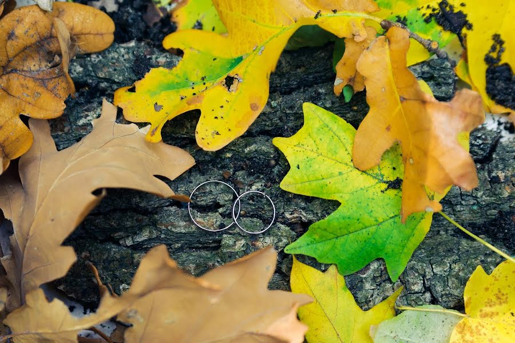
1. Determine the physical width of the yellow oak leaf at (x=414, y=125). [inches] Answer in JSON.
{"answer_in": 2.0}
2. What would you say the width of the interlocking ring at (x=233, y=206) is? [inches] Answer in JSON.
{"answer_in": 0.8}
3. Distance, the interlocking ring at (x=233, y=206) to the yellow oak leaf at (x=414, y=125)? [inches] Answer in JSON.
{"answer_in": 3.0}
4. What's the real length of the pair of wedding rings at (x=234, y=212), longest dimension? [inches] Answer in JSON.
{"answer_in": 1.4}
